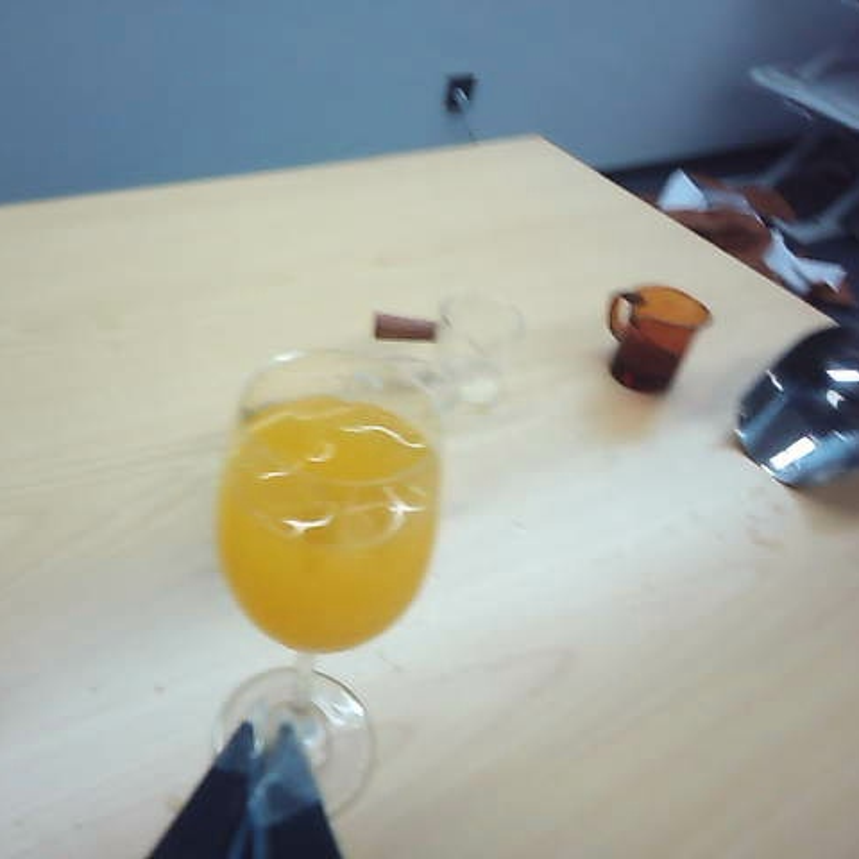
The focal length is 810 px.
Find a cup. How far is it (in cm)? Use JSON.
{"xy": [654, 321], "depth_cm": 58.6}
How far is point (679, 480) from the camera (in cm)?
54.8
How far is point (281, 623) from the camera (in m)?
0.264
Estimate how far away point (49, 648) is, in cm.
40.2
